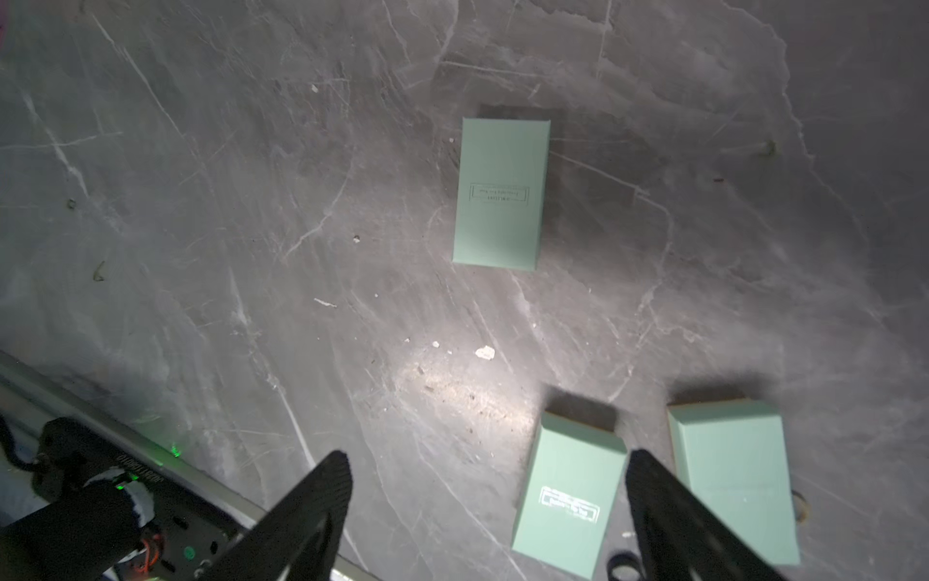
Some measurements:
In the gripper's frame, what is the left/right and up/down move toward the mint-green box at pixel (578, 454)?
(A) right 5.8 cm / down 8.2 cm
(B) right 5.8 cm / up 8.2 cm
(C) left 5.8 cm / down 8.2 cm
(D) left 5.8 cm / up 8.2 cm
(A) right 5.8 cm / down 8.2 cm
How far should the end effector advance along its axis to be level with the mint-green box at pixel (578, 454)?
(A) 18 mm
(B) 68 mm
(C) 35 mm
(B) 68 mm
